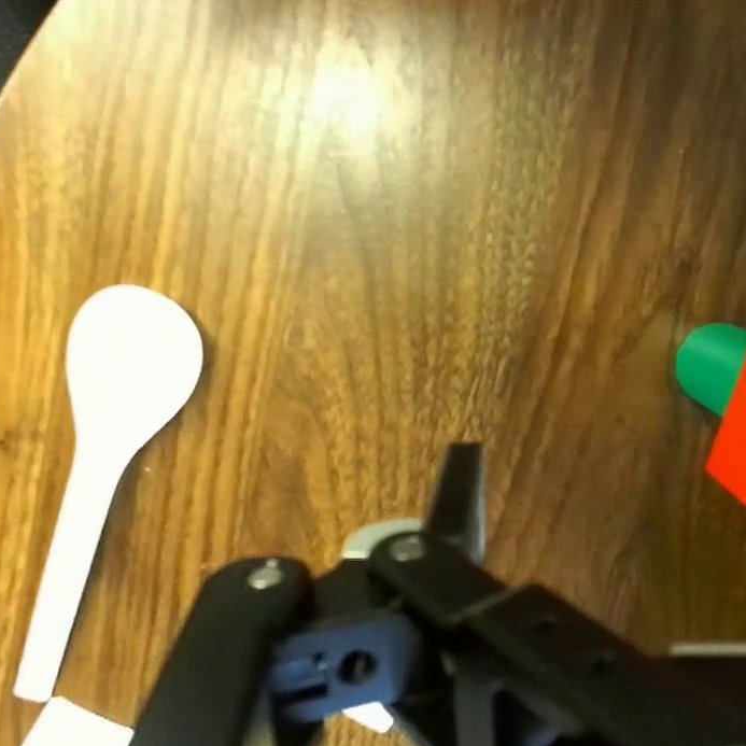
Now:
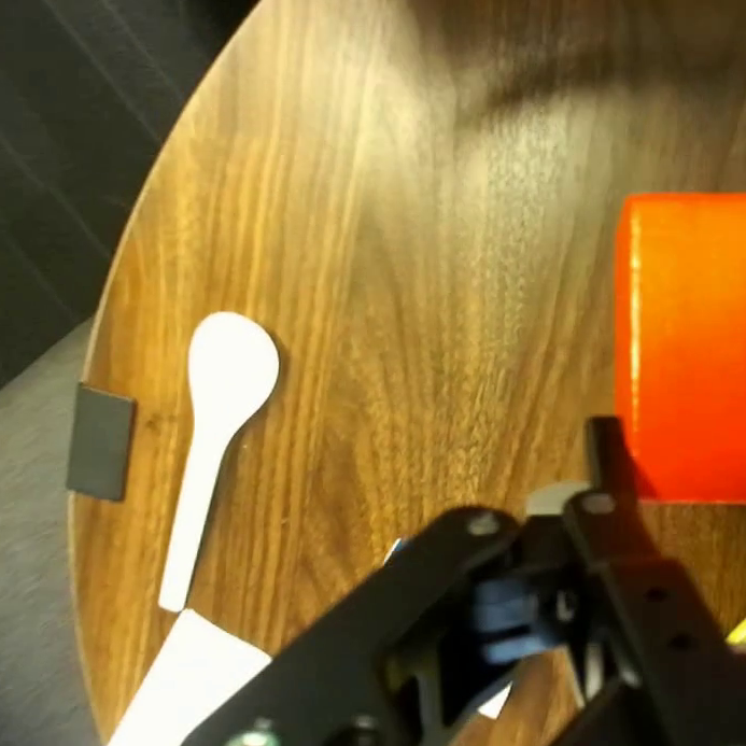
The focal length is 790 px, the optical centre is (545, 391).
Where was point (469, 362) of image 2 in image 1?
[461, 350]
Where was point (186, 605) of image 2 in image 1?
[55, 691]
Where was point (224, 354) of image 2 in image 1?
[122, 340]
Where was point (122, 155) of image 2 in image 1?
out of view
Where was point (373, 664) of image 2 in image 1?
on the gripper
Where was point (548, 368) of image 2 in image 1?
[560, 358]
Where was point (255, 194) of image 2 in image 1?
[168, 122]
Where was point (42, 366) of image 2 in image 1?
out of view
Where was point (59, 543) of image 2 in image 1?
out of view
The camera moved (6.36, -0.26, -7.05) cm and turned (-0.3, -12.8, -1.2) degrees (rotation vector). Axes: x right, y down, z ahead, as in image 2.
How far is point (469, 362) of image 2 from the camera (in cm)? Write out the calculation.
Same point in image 1: (461, 350)
Lens distortion: small
With the camera's turn undone = (461, 350) rotated by (0.3, 12.8, 1.2) degrees = (639, 346)
Disparity in x = 639 - 469 = 170 px
Pixels from centre = 639 - 545 = 94 px
Depth = (focal length * move right - pixels from centre * move ahead) / disparity = (790 * 6.36 - 94 * (-7.05)) / 170 = (5024.4 - (-662.7)) / 170 = 5687.1 / 170 = 33.5 cm
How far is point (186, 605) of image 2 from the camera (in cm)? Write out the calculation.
Same point in image 1: (55, 691)
Lens distortion: small
With the camera's turn undone = (55, 691) rotated by (0.3, 12.8, 1.2) degrees = (268, 649)
Disparity in x = 268 - 186 = 82 px
Pixels from centre = 268 - 545 = -277 px
Depth = (focal length * move right - pixels from centre * move ahead) / disparity = (790 * 6.36 - (-277) * (-7.05)) / 82 = (5024.4 - 1952.85) / 82 = 3071.55 / 82 = 37.5 cm
